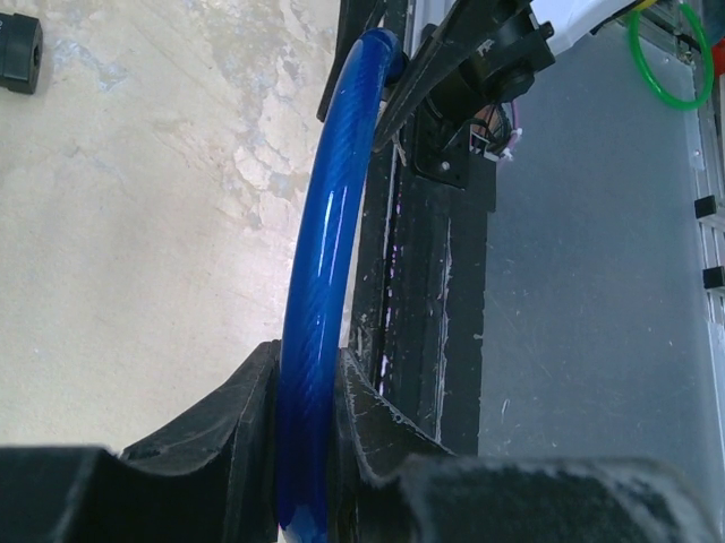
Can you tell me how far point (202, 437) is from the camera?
76 millimetres

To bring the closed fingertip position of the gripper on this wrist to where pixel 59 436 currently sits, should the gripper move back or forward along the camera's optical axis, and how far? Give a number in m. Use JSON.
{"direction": "forward", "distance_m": 0.172}

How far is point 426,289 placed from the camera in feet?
1.619

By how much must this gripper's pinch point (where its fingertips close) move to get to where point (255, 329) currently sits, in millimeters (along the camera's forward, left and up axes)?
(257, 73, -24)

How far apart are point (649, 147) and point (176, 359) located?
2.387 feet

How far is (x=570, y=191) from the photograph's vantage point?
635 mm

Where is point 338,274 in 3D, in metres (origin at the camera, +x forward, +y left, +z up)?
(0.109, 0.006, -0.001)

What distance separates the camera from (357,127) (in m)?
0.120

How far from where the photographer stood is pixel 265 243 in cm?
42.7

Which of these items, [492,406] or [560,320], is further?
[560,320]

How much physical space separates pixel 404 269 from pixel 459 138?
0.561 feet

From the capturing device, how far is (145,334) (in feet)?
1.186

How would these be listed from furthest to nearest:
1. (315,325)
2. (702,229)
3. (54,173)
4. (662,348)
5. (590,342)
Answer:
(702,229) → (662,348) → (590,342) → (54,173) → (315,325)

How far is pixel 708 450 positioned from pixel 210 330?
25.28 inches

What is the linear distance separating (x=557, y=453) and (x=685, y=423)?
0.760ft

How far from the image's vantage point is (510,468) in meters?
0.033

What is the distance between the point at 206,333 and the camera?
38.4cm

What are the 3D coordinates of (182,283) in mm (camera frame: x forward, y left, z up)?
(384, 145, -10)

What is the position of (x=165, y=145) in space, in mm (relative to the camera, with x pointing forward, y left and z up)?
(404, 167, 107)

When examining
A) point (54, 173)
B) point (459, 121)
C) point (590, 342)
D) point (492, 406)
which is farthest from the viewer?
point (590, 342)

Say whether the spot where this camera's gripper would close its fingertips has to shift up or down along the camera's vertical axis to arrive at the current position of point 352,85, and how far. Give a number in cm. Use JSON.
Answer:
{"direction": "up", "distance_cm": 7.3}

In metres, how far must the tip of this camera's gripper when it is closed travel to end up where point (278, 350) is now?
0.020

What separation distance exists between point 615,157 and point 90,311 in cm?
68.1

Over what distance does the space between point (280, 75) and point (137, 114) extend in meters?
0.146

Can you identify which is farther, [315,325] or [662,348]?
[662,348]

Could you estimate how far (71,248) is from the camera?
35.0 centimetres

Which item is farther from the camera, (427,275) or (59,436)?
(427,275)
